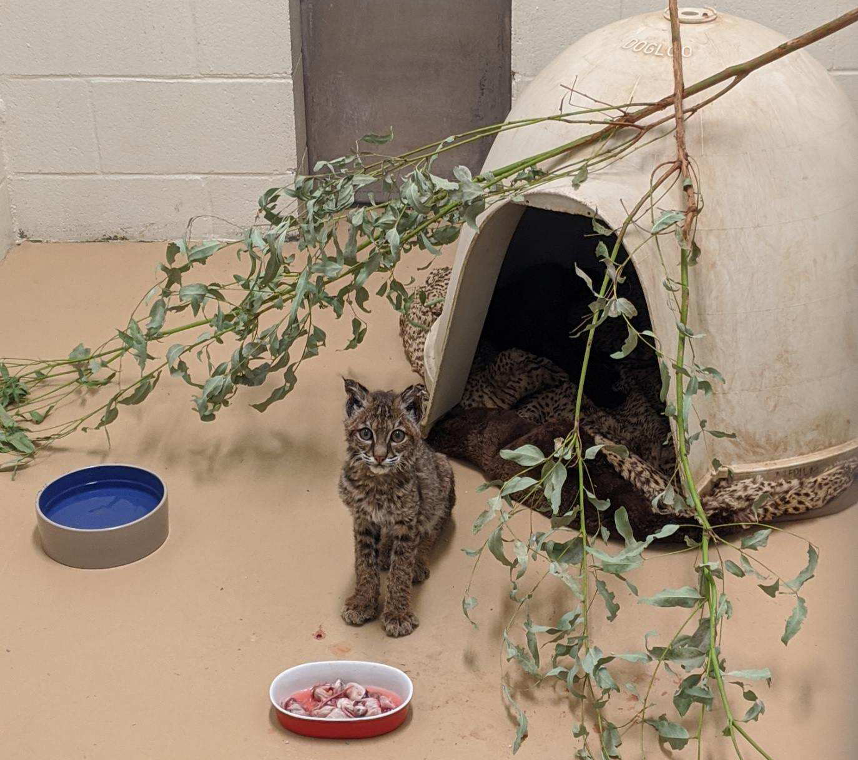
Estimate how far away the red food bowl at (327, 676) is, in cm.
219.5
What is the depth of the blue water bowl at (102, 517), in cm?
272.9
